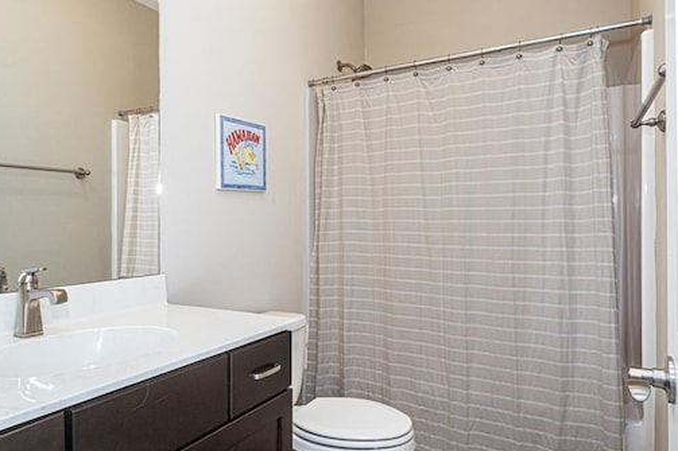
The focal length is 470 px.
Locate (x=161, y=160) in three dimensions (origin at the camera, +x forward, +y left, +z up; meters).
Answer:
(1.56, 0.60, 0.22)

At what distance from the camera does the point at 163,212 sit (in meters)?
1.57

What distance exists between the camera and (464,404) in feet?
6.67

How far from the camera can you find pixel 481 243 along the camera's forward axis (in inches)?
78.4

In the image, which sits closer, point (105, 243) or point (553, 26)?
point (105, 243)

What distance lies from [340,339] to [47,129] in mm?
1544

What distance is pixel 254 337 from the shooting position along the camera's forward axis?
45.5 inches

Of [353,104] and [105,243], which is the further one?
[353,104]

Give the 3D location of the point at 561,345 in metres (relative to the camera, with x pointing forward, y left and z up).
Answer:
(1.85, -0.87, -0.47)

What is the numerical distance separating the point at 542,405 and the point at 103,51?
205 centimetres

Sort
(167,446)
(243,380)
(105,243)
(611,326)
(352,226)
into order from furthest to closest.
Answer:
(352,226) → (611,326) → (105,243) → (243,380) → (167,446)

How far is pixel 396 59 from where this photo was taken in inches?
115

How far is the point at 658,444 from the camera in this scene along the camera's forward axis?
5.01 ft

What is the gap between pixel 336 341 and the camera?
7.58 feet

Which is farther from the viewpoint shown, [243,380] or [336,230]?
[336,230]

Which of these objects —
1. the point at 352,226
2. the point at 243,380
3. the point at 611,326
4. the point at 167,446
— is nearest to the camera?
the point at 167,446

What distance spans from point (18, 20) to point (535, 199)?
1.81 meters

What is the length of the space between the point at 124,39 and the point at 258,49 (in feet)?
2.12

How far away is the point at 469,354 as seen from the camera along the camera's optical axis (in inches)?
79.6

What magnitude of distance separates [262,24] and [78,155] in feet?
3.40

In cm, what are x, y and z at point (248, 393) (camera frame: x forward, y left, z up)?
(114, 22, -41)

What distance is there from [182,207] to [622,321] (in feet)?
5.90

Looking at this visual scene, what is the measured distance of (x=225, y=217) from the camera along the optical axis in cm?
183
